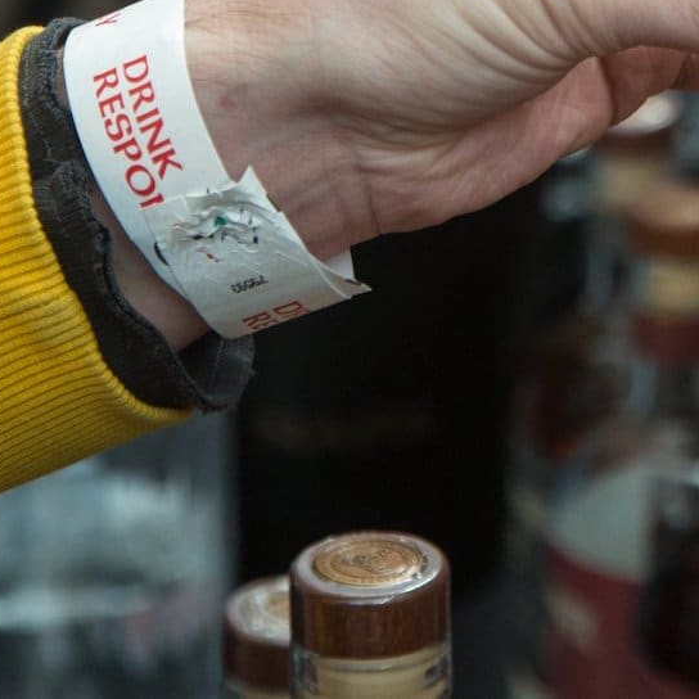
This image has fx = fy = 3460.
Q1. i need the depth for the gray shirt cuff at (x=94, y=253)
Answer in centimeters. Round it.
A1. 60 cm, roughly.

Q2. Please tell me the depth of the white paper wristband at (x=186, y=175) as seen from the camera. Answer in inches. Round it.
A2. The depth is 23 in.

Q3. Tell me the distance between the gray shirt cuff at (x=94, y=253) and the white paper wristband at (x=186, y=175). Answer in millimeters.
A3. They're about 21 mm apart.

